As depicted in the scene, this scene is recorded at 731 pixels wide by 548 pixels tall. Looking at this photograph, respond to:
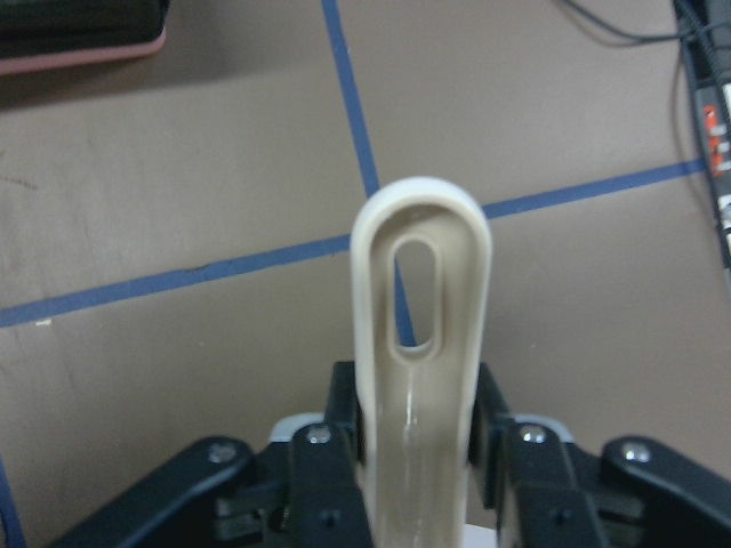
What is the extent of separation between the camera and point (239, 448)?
4.10 inches

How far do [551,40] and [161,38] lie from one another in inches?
9.49

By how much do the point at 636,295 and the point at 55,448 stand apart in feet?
1.18

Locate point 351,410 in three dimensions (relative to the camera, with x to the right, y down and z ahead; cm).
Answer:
(-0.5, 3.3, 12.7)

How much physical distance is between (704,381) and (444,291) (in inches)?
11.81

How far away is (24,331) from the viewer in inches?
10.95

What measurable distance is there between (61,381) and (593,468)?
27.3 cm

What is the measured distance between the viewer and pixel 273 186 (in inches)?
11.95

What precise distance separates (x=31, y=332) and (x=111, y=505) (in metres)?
0.23

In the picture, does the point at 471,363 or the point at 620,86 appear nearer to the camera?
the point at 471,363

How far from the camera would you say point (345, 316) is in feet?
1.02

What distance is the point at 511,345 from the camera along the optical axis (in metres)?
0.33

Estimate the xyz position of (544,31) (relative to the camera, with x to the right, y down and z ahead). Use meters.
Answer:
(0.113, -0.158, 0.345)

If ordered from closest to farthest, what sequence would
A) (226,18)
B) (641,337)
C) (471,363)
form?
(471,363), (226,18), (641,337)

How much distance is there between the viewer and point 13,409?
0.28 meters

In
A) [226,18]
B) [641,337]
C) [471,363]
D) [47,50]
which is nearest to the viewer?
[471,363]

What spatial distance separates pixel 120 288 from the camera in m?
0.29

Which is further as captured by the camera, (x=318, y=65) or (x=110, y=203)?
(x=318, y=65)

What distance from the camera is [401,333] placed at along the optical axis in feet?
1.03

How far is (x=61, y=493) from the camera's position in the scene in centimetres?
28.0

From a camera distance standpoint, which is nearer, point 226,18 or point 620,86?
point 226,18

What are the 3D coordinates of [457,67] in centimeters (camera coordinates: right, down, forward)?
(5.4, -12.8, 33.1)

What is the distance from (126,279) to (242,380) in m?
0.08
